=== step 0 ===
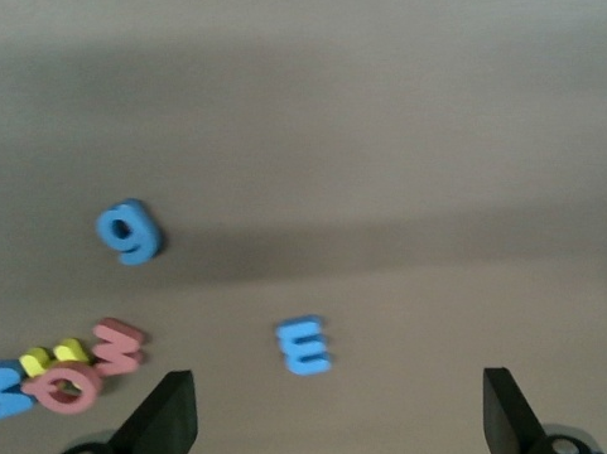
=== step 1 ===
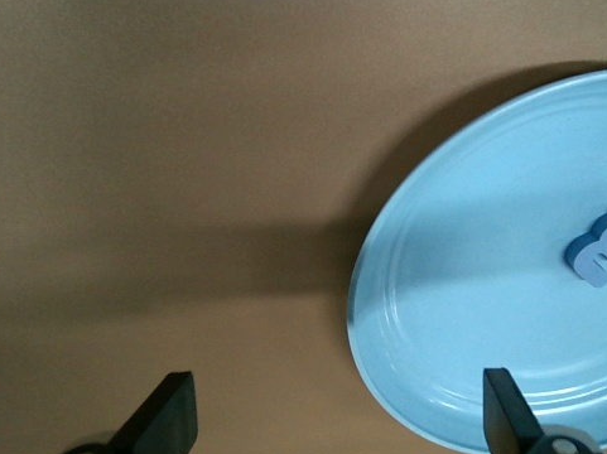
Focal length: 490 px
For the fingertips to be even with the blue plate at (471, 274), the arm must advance five centimetres.
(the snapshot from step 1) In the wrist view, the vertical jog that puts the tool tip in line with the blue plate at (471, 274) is two centimetres up.
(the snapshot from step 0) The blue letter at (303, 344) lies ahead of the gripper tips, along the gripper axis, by twelve centimetres.
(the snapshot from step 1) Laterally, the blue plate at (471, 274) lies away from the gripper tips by five centimetres to the right.
